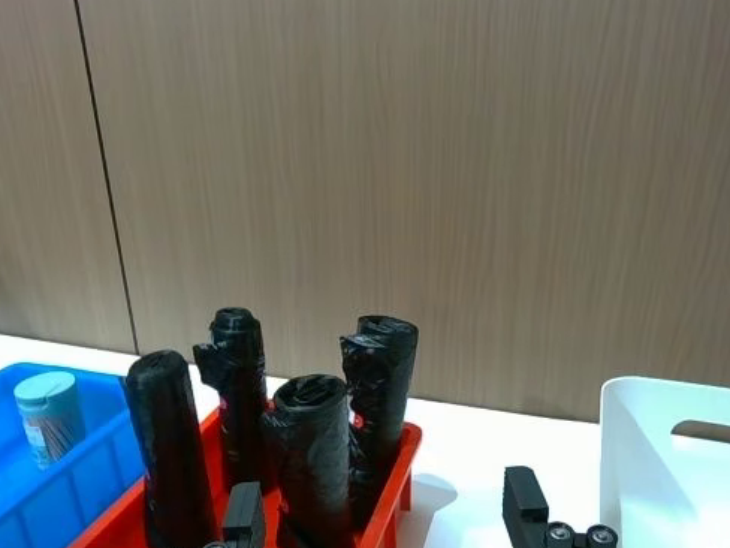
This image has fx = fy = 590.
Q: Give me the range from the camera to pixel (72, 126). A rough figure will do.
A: 68 centimetres
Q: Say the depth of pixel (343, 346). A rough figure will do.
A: 43 centimetres
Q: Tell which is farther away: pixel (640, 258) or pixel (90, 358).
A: pixel (90, 358)
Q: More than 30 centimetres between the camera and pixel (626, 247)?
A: yep
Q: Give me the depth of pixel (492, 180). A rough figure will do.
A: 56 centimetres
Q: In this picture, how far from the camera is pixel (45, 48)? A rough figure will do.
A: 66 centimetres
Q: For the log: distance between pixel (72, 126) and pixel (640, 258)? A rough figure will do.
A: 62 centimetres
